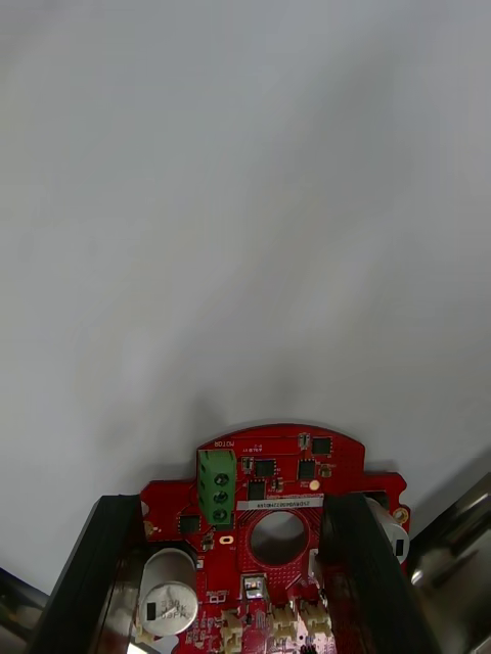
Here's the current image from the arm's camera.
the round red board @ (268,481) distance from lens: 4.9 inches
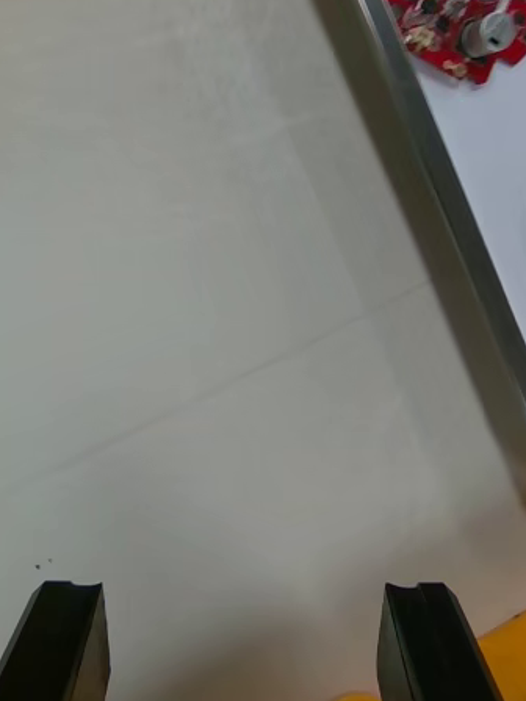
the metal tray @ (415,115) distance from lens: 10.1 inches
